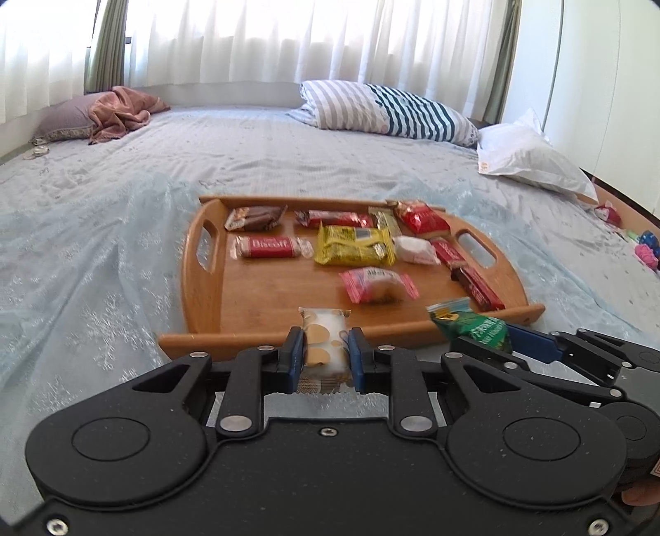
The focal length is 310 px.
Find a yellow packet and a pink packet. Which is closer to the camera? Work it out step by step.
Yellow packet: pixel (352, 245), depth ≈ 33.9 cm
Pink packet: pixel (375, 285), depth ≈ 27.1 cm
Depths: 27.1 < 33.9
Answer: pink packet
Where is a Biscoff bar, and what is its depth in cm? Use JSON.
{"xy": [271, 247], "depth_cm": 32.4}
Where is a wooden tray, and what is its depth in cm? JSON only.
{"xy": [264, 296], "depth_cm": 27.0}
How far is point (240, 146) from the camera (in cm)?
73.2
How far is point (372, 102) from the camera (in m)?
1.202
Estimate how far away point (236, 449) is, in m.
0.051
